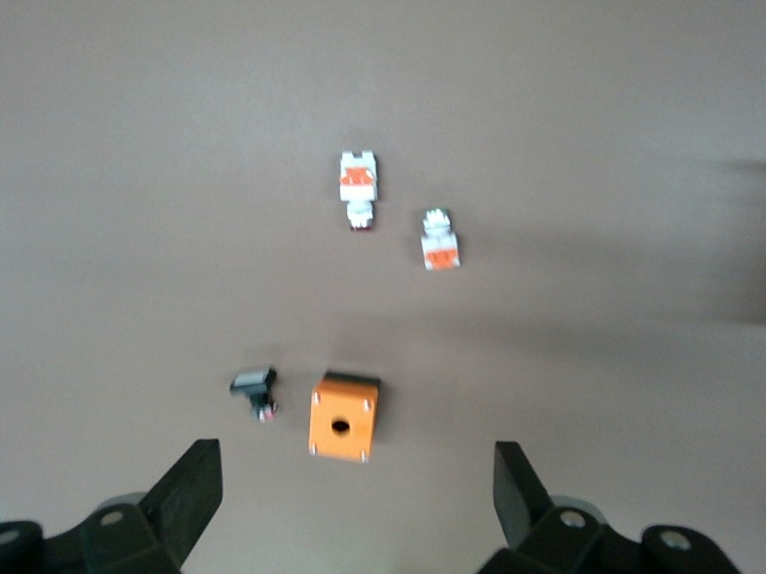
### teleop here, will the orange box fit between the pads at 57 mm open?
nope

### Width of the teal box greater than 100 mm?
This image doesn't seem to have a teal box in it.

